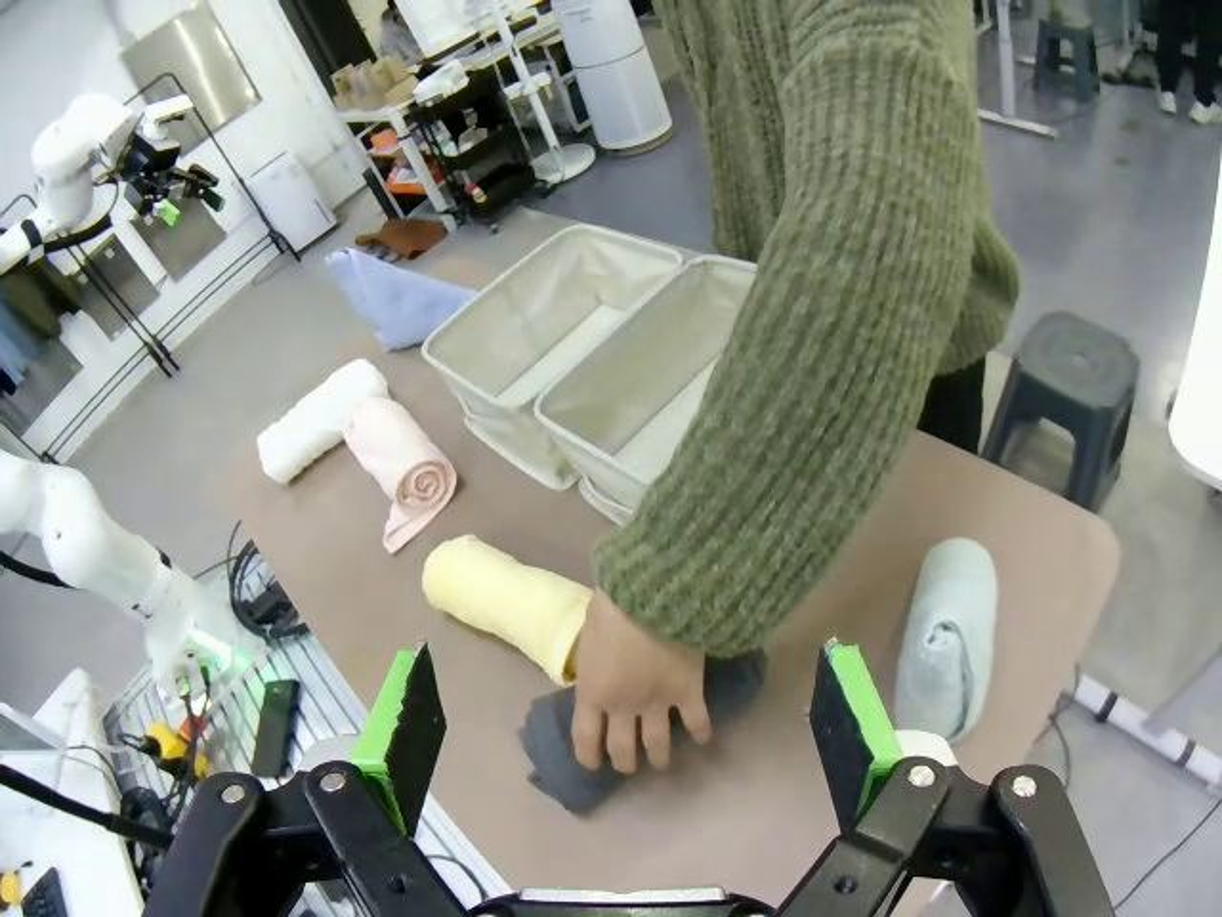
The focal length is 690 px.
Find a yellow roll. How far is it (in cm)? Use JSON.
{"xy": [527, 606], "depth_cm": 60.7}
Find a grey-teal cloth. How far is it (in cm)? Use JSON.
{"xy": [732, 679], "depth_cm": 52.9}
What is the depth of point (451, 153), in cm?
293.0
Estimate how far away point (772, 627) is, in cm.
39.2
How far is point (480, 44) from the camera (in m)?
2.915
